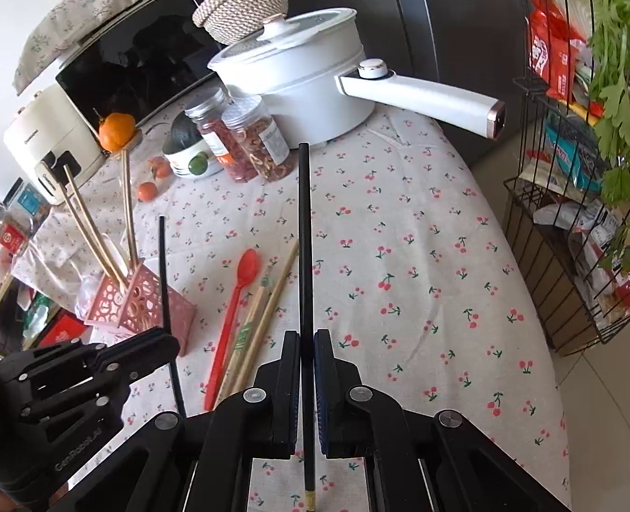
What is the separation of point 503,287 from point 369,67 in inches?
10.85

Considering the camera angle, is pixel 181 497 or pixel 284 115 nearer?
pixel 181 497

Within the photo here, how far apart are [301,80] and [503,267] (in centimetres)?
31.4

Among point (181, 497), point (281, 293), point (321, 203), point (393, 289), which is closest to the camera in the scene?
point (181, 497)

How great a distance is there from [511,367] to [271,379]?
0.649ft

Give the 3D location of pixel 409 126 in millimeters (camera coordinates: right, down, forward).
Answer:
(141, -195, 384)

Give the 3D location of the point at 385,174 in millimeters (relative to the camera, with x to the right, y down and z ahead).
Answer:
(89, -102, 344)

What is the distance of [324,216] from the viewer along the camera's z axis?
33.8 cm

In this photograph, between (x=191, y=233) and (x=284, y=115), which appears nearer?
(x=284, y=115)

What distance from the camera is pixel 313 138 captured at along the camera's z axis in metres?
0.394

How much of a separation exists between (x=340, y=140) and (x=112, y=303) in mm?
384

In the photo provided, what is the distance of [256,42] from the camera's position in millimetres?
331

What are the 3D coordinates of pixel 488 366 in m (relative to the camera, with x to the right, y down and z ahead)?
(0.139, 0.086, 0.187)

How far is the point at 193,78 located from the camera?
0.516m

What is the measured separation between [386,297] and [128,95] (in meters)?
0.644

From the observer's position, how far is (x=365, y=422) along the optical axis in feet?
0.231

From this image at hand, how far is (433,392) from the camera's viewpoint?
0.193m

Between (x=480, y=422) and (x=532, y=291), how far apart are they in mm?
372

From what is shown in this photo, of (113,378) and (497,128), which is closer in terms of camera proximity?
(113,378)

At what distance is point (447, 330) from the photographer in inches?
8.59

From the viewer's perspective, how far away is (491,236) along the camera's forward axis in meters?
0.250

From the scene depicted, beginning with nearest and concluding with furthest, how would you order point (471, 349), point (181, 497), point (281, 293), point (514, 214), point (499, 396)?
point (181, 497) < point (499, 396) < point (471, 349) < point (281, 293) < point (514, 214)

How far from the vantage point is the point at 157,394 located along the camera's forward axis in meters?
0.268
